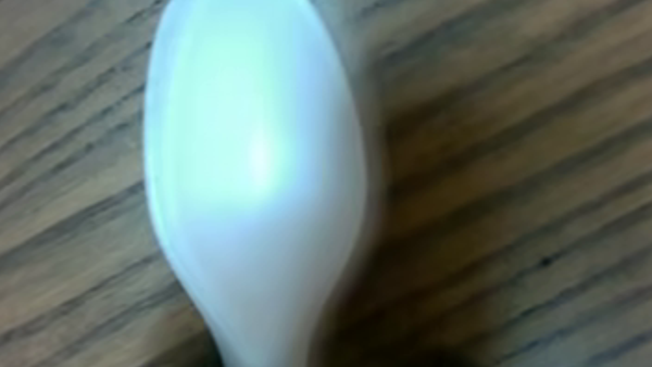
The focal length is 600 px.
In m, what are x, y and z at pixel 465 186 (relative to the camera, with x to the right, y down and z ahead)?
(0.022, 0.000, 0.095)

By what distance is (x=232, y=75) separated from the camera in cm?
8.8

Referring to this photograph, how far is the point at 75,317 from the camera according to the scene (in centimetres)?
10.1

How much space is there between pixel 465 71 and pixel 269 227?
39mm

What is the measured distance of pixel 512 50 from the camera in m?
0.092

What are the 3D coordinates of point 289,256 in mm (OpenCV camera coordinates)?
(-5, 11, 88)

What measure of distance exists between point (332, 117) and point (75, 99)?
1.67 inches

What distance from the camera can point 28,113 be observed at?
97mm

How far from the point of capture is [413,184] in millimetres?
96

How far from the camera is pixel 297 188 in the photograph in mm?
87

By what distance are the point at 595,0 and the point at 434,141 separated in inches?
1.27

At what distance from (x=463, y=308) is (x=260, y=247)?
35 mm

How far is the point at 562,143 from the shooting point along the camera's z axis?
0.094m

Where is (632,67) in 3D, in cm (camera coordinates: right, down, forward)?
(4.7, -1.8, 9.2)

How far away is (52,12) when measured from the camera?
0.310 ft

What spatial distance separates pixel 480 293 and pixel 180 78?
5.8 centimetres

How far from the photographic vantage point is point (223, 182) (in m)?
0.088

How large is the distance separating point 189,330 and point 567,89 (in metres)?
0.072
